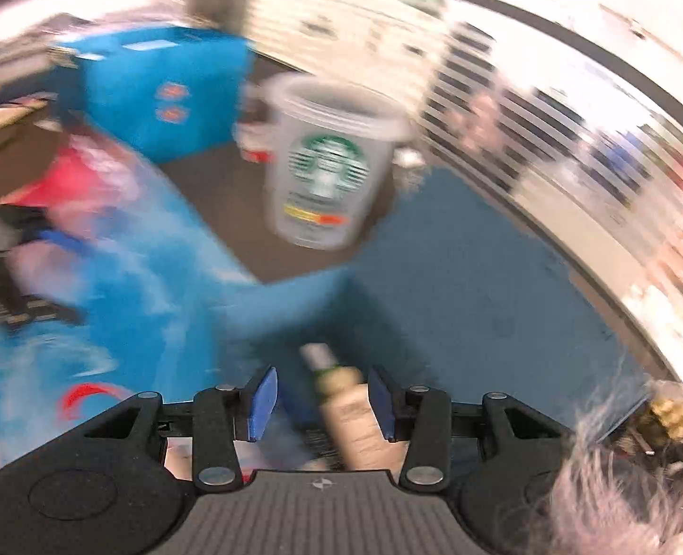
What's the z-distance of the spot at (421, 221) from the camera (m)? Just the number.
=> 0.241
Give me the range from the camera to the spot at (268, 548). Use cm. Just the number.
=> 3.7
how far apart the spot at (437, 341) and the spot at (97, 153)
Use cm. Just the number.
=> 45.6
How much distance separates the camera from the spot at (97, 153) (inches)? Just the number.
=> 14.3
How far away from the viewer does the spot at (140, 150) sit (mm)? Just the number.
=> 435
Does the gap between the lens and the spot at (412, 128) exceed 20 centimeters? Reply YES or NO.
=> YES
